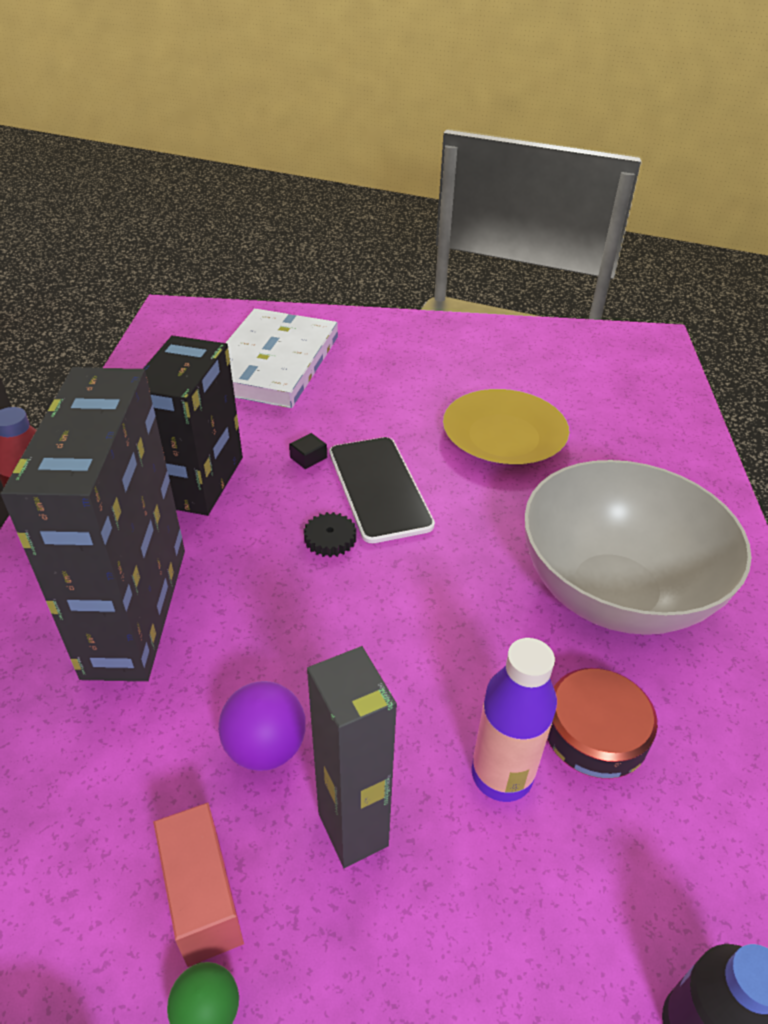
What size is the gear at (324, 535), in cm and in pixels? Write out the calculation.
True size ≈ 5.2 cm
Edges: (304, 535), (356, 535)
Size in the image = 356 − 304 = 52 px
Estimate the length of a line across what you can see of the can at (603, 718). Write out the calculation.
True size ≈ 8.6 cm
Edges: (596, 777), (610, 671)
Size in the image = √((610 − 596)² + (777 − 671)²) = 107 px
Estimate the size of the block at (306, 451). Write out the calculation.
True size ≈ 4.1 cm
Edges: (292, 459), (324, 442)
Size in the image = √((324 − 292)² + (459 − 442)²) = 36 px
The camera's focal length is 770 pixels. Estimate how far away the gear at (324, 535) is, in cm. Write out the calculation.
Distance from the camera = focal length × true size ÷ size in the image = 770 × 5.2 ÷ 52 = 77.0 cm
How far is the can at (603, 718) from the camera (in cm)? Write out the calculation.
Distance from the camera = focal length × true size ÷ size in the image = 770 × 8.6 ÷ 107 = 61.9 cm
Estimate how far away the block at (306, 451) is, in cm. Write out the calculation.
Distance from the camera = focal length × true size ÷ size in the image = 770 × 4.1 ÷ 36 = 87.7 cm
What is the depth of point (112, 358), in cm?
103.8
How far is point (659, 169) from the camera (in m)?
3.176
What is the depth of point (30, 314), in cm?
274.2
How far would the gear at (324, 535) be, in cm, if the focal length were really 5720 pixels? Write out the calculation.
Distance from the camera = focal length × true size ÷ size in the image = 5720 × 5.2 ÷ 52 = 572.0 cm
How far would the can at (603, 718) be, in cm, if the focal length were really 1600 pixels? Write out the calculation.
Distance from the camera = focal length × true size ÷ size in the image = 1600 × 8.6 ÷ 107 = 128.6 cm
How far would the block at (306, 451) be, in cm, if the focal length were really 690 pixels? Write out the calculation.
Distance from the camera = focal length × true size ÷ size in the image = 690 × 4.1 ÷ 36 = 78.6 cm
